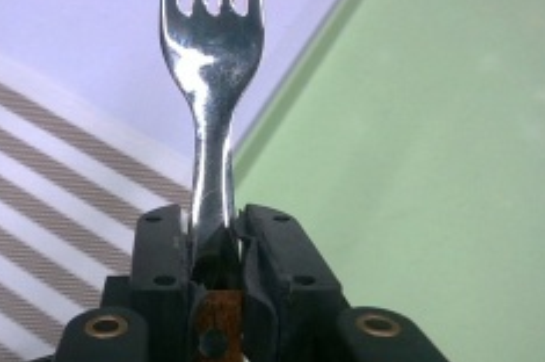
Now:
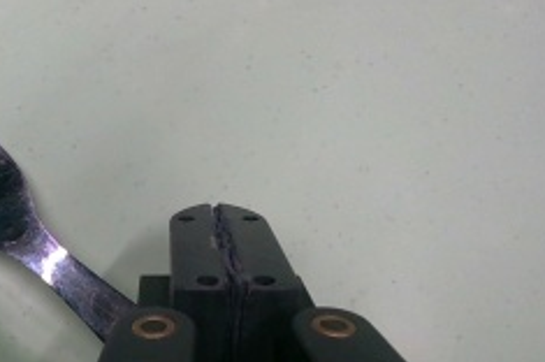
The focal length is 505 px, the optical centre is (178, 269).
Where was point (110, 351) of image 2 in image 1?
on the gripper
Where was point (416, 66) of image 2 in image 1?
[463, 240]
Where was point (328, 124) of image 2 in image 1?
[423, 279]
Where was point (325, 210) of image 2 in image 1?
[431, 325]
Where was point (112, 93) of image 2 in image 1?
hidden
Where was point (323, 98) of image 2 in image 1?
[418, 265]
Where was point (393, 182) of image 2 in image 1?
[462, 306]
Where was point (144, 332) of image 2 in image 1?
on the gripper
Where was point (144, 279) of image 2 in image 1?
on the gripper
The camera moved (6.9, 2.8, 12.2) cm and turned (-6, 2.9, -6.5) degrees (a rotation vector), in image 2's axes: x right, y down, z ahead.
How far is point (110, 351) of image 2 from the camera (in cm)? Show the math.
Same point in image 1: it moves with the camera, so can't triangulate
Estimated depth ≈ 7.0 cm
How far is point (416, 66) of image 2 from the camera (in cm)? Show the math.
Same point in image 1: (463, 240)
Lens distortion: small
Without the rotation = (463, 240) rotated by (6, -2.9, 6.5) degrees = (437, 219)
Parallax in y = 219 - 66 = 153 px
Pixels from centre = 219 - 269 = -50 px
Depth = (focal length × move down - pixels from centre × move ahead) / parallax = (505 × 2.8 - (-50) × 12.2) / 153 = (1414 - (-610)) / 153 = 2024 / 153 = 13.2 cm
